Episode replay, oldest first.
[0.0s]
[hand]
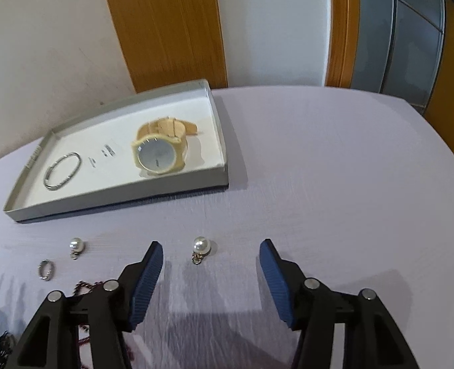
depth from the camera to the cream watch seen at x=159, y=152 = 18 centimeters.
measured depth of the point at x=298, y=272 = 9 centimeters.
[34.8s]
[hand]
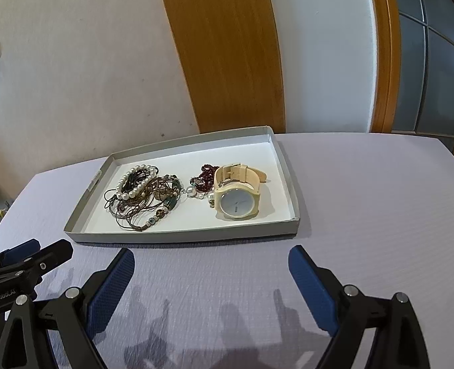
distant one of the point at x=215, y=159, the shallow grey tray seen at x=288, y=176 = The point at x=215, y=159.
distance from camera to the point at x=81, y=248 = 22 centimeters.
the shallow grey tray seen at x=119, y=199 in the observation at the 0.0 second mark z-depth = 17 centimeters.
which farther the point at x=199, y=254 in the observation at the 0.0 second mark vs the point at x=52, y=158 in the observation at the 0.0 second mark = The point at x=52, y=158 in the observation at the 0.0 second mark.
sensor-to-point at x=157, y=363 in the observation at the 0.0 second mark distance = 9 centimeters.
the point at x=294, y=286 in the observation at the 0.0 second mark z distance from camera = 8 centimeters.
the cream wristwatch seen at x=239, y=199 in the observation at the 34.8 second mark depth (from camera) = 21 centimeters.
